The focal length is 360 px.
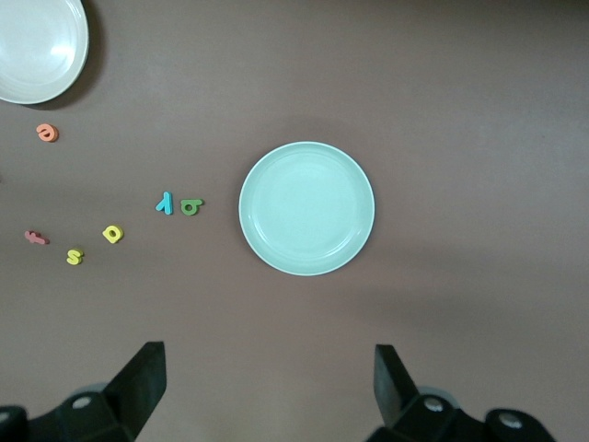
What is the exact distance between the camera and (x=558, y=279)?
0.55 metres

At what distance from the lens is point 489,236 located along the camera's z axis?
0.55 metres

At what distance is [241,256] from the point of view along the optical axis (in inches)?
22.20

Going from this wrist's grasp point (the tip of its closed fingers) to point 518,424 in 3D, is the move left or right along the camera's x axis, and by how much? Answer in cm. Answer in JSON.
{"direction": "right", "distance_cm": 6.9}

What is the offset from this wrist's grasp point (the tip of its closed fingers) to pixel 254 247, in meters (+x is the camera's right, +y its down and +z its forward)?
(-0.053, -0.022, 0.375)

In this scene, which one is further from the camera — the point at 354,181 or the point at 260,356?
the point at 260,356

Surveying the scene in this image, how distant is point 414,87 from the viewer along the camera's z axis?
509 millimetres

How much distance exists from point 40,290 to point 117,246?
159 millimetres

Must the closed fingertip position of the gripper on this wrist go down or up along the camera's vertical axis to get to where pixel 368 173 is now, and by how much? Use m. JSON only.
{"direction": "up", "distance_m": 0.133}

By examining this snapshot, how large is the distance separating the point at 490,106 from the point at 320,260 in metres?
0.34

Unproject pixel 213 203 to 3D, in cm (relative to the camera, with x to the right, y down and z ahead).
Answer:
(-12.9, -2.8, 55.0)

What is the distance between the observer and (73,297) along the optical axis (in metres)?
0.59

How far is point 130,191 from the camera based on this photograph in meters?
0.55

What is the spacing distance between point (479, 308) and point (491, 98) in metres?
0.32

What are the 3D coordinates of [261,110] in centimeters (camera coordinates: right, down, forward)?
(-5.1, -16.3, 52.2)

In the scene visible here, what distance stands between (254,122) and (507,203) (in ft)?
1.31

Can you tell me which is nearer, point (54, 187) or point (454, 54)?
point (454, 54)

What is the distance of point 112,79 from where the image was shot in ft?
1.70

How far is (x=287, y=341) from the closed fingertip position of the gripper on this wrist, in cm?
44.6

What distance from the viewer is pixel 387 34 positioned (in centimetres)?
49.7

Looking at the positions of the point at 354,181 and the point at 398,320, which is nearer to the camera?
the point at 354,181

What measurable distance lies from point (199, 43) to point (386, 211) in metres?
0.37

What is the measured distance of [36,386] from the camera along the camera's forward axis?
619mm

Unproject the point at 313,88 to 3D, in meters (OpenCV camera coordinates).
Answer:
(0.024, -0.193, 0.514)

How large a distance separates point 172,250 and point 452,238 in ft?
1.44
